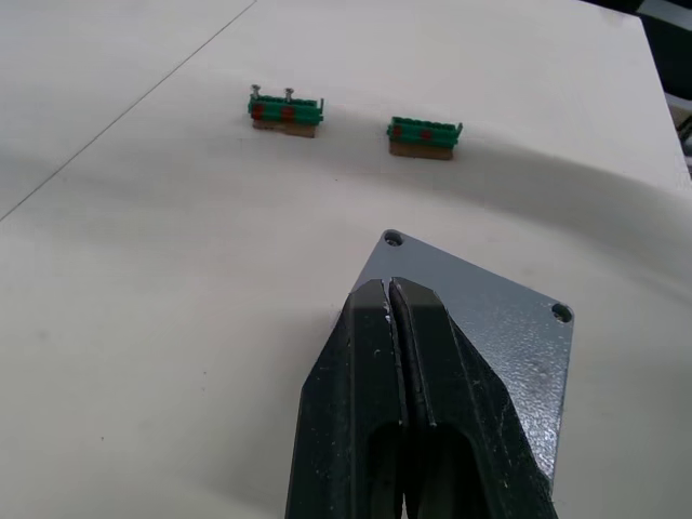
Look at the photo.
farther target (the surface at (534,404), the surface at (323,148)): The surface at (323,148).
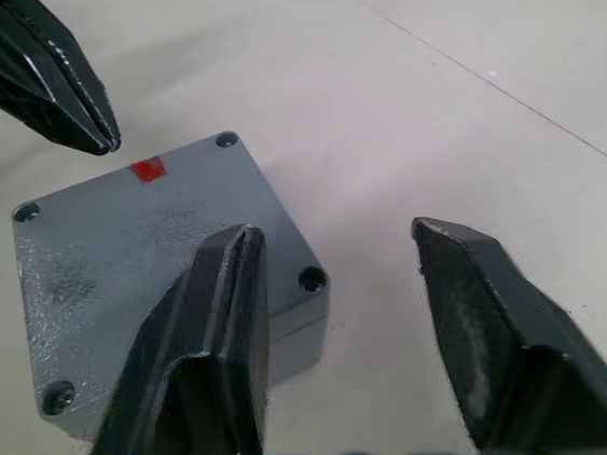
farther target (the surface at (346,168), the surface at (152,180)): The surface at (346,168).
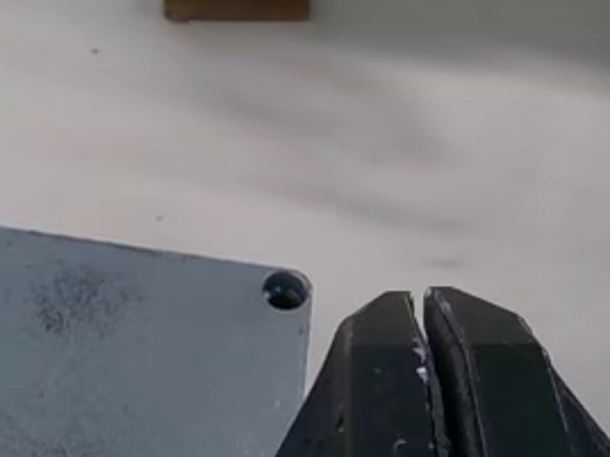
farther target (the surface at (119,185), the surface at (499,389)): The surface at (119,185).
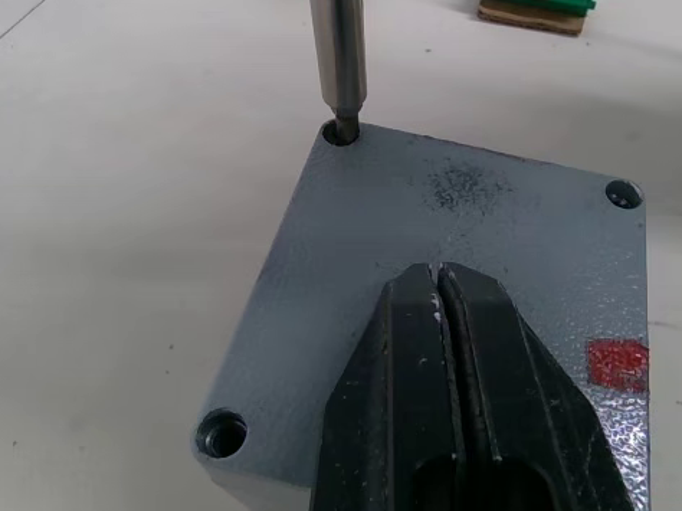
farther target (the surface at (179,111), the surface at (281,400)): The surface at (179,111).
